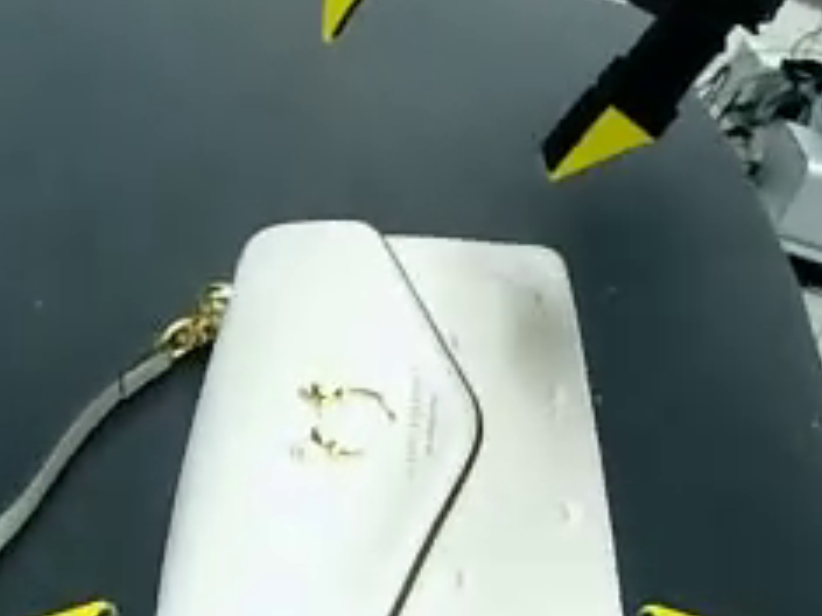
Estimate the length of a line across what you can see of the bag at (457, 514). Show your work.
True size ≈ 13.3 cm
Edge pixels: (179, 478), (612, 535)
Size in the image = √((612 − 179)² + (535 − 478)²) = 437 px
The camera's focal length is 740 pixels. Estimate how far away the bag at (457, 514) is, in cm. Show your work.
Depth = focal length × true size ÷ size in the image = 740 × 13.3 ÷ 437 = 22.5 cm
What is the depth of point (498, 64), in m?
0.53
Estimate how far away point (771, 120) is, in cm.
193.1
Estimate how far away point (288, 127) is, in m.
0.43
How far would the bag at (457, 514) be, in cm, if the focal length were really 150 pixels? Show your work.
Depth = focal length × true size ÷ size in the image = 150 × 13.3 ÷ 437 = 4.6 cm
